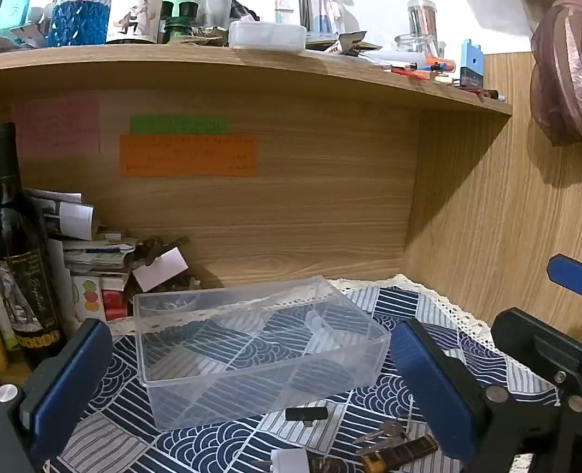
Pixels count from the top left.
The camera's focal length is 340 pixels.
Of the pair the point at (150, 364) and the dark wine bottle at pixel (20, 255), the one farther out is the point at (150, 364).
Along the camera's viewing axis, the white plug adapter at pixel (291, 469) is 21.5 cm out.
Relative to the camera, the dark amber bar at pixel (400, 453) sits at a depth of 25.8 cm.
